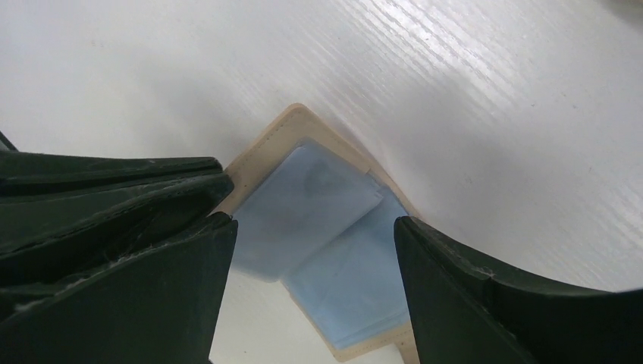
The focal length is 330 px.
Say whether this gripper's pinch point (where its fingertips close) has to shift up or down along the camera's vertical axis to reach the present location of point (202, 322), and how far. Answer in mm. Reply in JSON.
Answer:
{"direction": "down", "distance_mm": 29}

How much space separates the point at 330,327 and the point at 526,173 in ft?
0.49

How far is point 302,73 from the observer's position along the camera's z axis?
18.7 cm

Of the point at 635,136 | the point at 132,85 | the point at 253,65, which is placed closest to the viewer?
the point at 635,136

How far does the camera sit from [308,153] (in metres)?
0.15

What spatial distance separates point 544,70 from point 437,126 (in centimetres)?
5.2

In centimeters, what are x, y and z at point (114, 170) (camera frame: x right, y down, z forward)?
(-7.5, -0.4, 12.0)

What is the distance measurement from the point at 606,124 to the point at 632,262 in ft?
0.23

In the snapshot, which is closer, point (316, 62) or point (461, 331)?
point (461, 331)

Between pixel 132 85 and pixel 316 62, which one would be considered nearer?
pixel 316 62

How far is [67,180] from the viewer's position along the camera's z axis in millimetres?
108

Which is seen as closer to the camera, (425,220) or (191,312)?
(191,312)

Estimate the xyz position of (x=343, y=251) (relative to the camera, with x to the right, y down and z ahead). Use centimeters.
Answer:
(1.5, 4.3, 19.7)

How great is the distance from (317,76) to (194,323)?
0.14 m

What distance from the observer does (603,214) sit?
0.510ft

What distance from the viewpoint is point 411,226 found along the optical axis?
0.13 meters

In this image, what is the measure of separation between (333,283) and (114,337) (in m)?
0.15

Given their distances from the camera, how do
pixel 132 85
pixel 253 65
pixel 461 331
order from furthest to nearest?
pixel 132 85, pixel 253 65, pixel 461 331

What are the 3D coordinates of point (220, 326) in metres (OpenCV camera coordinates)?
(-0.078, 0.115, 0.256)

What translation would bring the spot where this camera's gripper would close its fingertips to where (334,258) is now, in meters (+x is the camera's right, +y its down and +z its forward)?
(0.012, 0.029, 0.051)

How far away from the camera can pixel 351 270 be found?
197 millimetres

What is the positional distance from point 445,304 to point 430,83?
0.376 feet

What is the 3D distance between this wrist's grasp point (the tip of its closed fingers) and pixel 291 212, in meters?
0.03

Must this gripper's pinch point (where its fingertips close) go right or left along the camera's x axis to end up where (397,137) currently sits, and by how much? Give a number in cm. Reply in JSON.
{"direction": "right", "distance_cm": 4.5}

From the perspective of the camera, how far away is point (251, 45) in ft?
0.63

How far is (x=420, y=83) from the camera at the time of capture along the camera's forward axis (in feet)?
0.55

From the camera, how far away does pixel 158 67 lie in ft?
0.71
